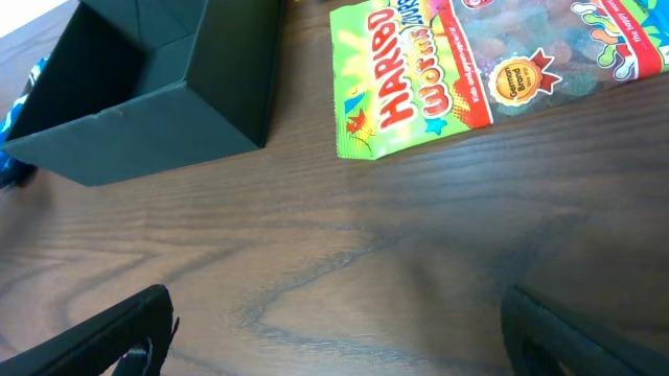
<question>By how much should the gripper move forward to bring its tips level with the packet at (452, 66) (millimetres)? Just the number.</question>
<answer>140</answer>
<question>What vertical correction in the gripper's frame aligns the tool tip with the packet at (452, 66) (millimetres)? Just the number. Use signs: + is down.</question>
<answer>-53</answer>
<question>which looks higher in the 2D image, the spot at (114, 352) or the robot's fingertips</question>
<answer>the robot's fingertips</answer>
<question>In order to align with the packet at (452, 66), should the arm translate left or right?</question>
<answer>right</answer>
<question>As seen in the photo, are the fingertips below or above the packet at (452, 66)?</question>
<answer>below</answer>
